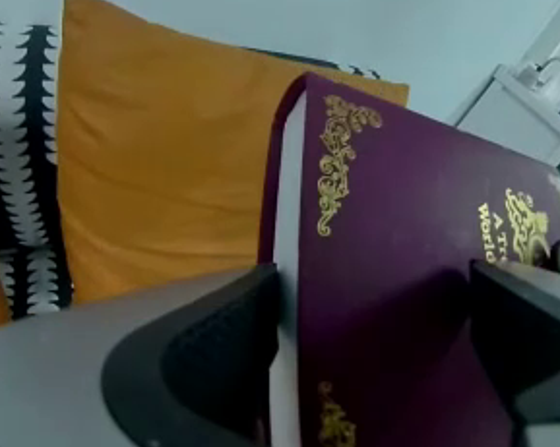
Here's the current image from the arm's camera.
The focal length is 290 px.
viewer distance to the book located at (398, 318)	10.7 cm
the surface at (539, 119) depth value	80.2 cm
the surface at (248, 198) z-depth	38.4 cm
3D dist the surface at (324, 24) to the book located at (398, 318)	52.0 cm
